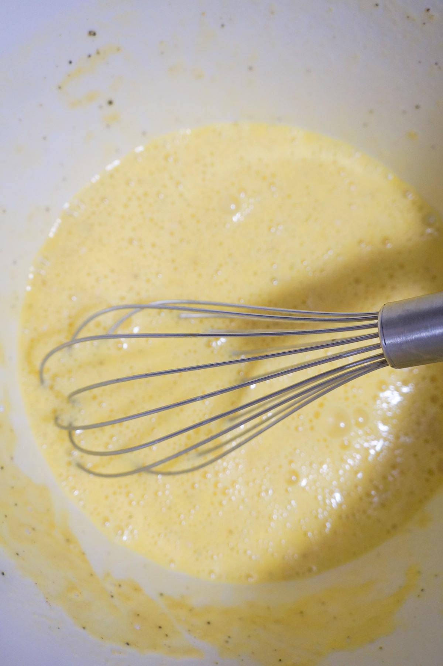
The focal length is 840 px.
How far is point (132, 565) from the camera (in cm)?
34.5
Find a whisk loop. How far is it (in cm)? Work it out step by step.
Location: (247, 412)
Opposite edges: (55, 419), (377, 340)
Size in pixels = sqrt((377 - 55)**2 + (419 - 340)**2) = 332 px
Physical size ~ 12.8 cm
Depth = focal length * physical size / size in pixels = 840 * 12.8 / 332 = 32.4 cm
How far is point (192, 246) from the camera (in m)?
0.36
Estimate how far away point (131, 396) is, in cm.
35.4
